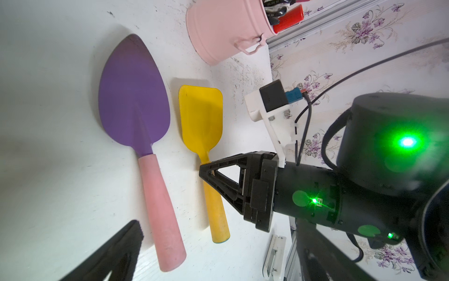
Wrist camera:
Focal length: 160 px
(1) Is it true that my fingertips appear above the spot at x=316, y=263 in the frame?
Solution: yes
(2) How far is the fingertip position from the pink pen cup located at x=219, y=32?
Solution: 235 millimetres
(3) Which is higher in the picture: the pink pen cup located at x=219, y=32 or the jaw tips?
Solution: the pink pen cup located at x=219, y=32
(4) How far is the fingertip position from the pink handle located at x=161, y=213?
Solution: 87 millimetres
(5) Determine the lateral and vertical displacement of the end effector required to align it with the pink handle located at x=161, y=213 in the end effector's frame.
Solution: left 60 millimetres, down 44 millimetres
